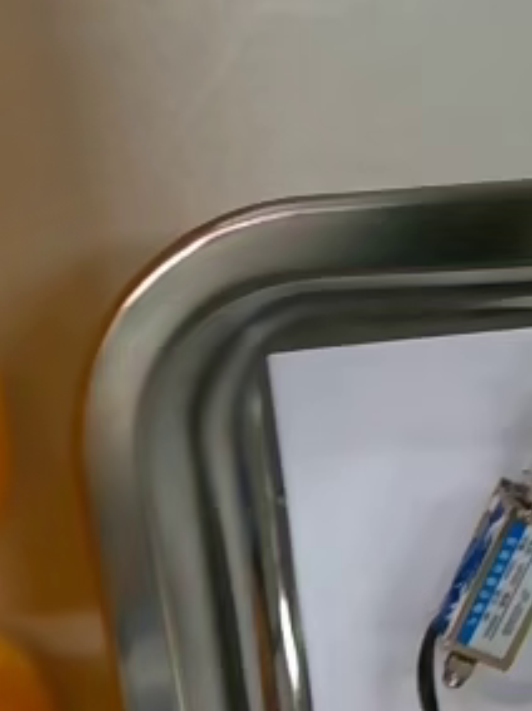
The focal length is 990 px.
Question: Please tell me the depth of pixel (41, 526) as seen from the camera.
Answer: Around 7.5 in.

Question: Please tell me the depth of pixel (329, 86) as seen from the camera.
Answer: Around 6.7 in.

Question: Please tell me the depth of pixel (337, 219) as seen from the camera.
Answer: Around 5.7 in.

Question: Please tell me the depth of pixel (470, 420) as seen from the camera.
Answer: Around 7.0 in.

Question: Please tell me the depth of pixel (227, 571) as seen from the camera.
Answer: Around 7.1 in.

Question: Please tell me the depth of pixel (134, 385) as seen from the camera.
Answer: Around 6.1 in.

